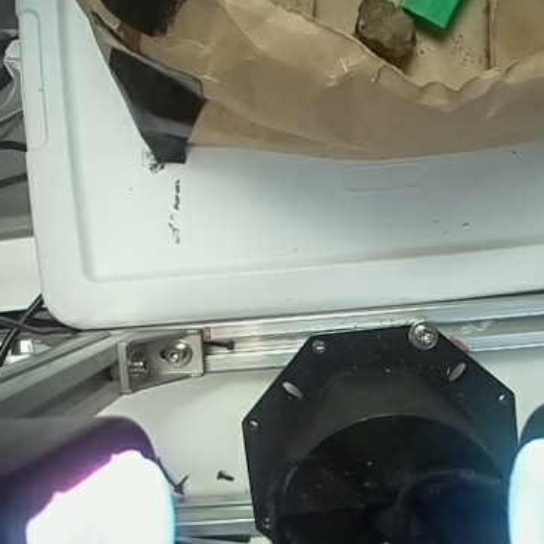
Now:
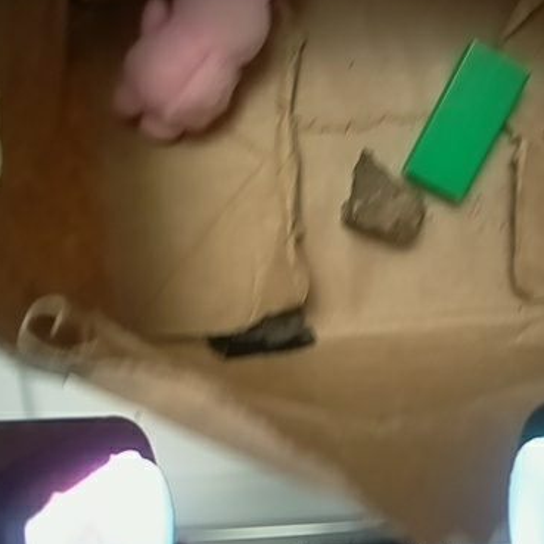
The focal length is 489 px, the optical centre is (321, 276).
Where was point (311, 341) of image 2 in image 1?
hidden
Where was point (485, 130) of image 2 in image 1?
out of view
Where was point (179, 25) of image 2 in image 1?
out of view
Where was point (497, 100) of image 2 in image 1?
out of view
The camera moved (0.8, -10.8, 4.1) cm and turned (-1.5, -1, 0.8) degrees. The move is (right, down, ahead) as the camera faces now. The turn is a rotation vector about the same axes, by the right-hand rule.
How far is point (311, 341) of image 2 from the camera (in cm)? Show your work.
Same point in image 1: hidden, so can't triangulate
Depth: about 22.3 cm
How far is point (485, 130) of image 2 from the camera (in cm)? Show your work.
Same point in image 1: out of view, so can't triangulate
Depth: about 20.6 cm
